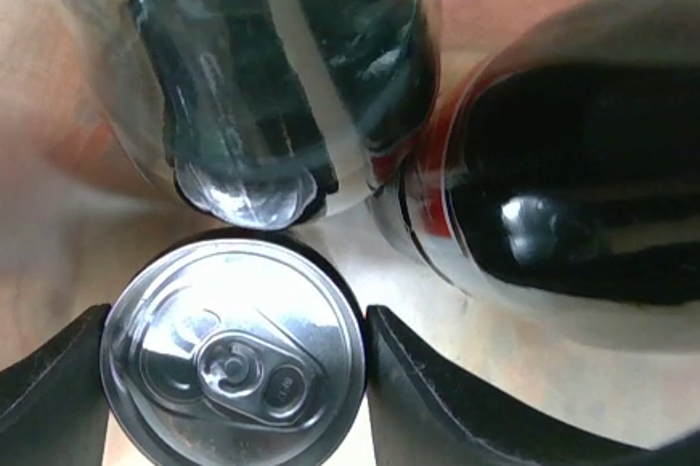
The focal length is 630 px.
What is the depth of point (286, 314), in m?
0.126
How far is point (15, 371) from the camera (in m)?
0.099
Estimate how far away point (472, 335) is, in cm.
27.8
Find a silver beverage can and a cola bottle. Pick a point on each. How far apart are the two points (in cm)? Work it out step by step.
Silver beverage can: at (235, 341), depth: about 12.6 cm
Cola bottle: at (588, 185), depth: about 7.8 cm
Difference across the image: about 5.4 cm
Depth difference = 12.6 - 7.8 = 4.8 cm
Total distance = sqrt(difference across the image^2 + depth difference^2) = sqrt(5.4^2 + 4.8^2) = 7.2 cm
